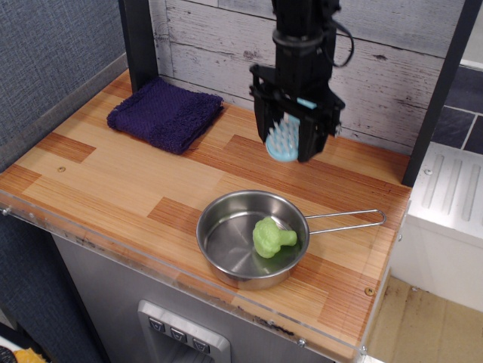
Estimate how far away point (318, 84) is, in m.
0.394
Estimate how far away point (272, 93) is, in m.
0.420
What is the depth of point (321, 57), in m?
0.382
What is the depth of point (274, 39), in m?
0.362
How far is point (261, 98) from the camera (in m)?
0.414
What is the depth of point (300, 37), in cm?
35.4
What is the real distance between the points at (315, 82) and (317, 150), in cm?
6.4
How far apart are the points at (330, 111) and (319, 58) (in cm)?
4.5
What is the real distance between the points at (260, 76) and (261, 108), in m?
0.029
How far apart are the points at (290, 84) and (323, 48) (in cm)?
3.9
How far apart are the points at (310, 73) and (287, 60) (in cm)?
2.4
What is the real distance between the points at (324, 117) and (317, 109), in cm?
0.9
